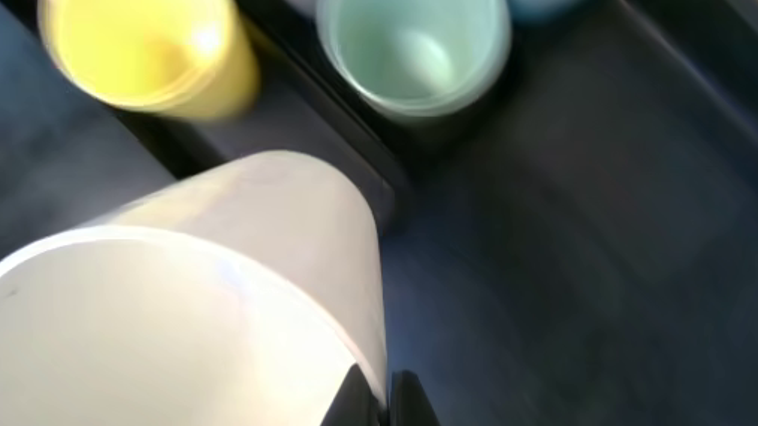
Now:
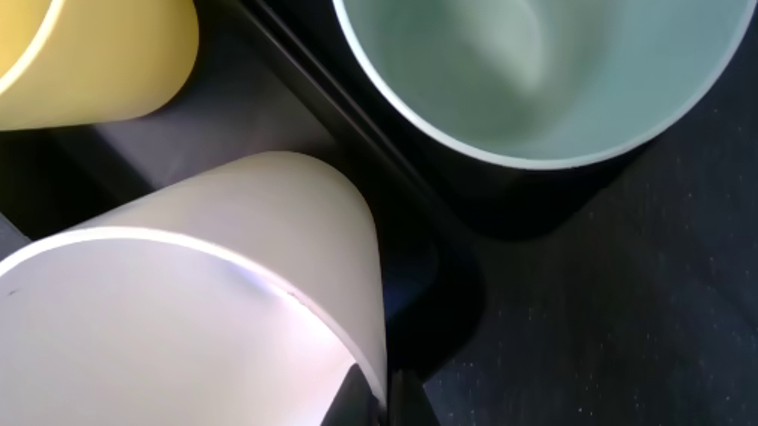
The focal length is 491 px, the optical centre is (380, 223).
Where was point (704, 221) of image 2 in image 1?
[547, 177]
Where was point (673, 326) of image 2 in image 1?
[536, 242]
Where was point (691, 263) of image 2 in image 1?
[542, 202]
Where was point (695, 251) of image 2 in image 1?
[544, 195]
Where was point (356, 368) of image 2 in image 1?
on the gripper
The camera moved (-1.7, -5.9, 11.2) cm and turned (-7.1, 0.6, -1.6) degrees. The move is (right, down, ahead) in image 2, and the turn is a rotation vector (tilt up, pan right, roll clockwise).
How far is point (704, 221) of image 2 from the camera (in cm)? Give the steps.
In image 1: (547, 177)
Lens distortion: small
Corrected for the turn = (547, 177) rotated by (7.1, -0.6, 1.6) degrees = (546, 120)
Parallax in x = 546 - 704 = -158 px
Pixels from centre = 546 - 380 = 166 px
Depth = (focal length × move right - pixels from centre × move ahead) / parallax = (491 × (-1.7) - 166 × 11.2) / (-158) = (-834.7 - 1859.2) / (-158) = -2693.9 / (-158) = 17.1 cm
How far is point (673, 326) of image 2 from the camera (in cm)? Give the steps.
In image 1: (536, 242)
Lens distortion: small
Corrected for the turn = (536, 242) rotated by (7.1, -0.6, 1.6) degrees = (531, 185)
Parallax in x = 531 - 673 = -142 px
Pixels from centre = 531 - 380 = 151 px
Depth = (focal length × move right - pixels from centre × move ahead) / parallax = (491 × (-1.7) - 151 × 11.2) / (-142) = (-834.7 - 1691.2) / (-142) = -2525.9 / (-142) = 17.8 cm
